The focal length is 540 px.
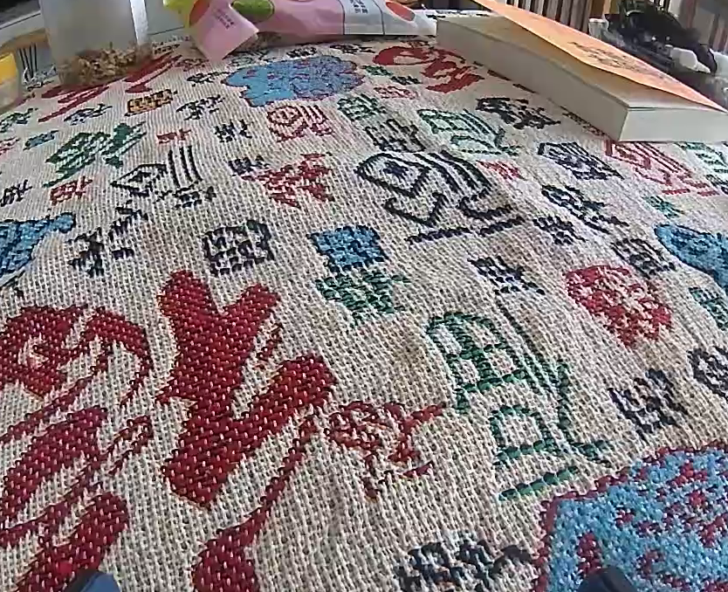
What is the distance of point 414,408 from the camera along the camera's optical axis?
0.138 meters

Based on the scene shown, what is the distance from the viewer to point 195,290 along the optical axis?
6.88 inches

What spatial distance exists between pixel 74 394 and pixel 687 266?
23.1 cm

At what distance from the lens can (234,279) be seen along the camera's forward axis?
0.179 metres

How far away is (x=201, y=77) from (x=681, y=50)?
0.599 meters

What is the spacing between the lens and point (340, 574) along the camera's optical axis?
0.338 ft

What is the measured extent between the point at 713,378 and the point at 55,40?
0.486m

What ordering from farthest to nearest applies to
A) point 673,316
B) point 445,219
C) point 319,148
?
point 319,148
point 445,219
point 673,316

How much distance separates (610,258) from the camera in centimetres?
19.3

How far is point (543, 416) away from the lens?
0.451ft

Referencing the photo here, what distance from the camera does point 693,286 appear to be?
0.186m

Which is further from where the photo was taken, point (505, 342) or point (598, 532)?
point (505, 342)

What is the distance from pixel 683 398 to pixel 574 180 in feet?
0.422

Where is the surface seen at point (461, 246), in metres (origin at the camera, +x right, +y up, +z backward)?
(0.035, 0.019, -0.195)

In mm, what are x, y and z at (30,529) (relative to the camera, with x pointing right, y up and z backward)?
(-86, -55, -108)

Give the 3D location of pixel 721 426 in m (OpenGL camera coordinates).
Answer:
(0.109, -0.033, -0.133)

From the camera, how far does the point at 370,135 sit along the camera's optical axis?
266 millimetres

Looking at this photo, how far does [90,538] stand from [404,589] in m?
0.077

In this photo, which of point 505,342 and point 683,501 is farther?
point 505,342

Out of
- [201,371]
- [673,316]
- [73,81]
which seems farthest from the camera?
[73,81]

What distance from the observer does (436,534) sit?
11.1 centimetres

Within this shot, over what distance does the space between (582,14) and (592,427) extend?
197.6cm

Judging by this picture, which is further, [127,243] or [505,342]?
[127,243]
